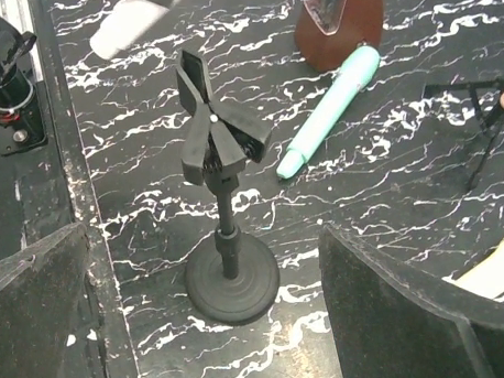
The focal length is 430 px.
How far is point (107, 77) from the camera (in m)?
0.68
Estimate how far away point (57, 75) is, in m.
0.69
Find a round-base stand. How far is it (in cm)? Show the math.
Position in the image: (234, 302)
Edge pixels: (186, 284), (278, 275)
Size in pixels = √((278 - 186)² + (284 - 275)²) = 92 px
Real size ≈ 10.6 cm
Distance from the camera = focal length × real size / size in pixels = 430 × 10.6 / 92 = 49.5 cm
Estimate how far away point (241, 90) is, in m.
0.64
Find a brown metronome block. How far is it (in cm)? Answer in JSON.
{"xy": [342, 7], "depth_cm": 56.4}
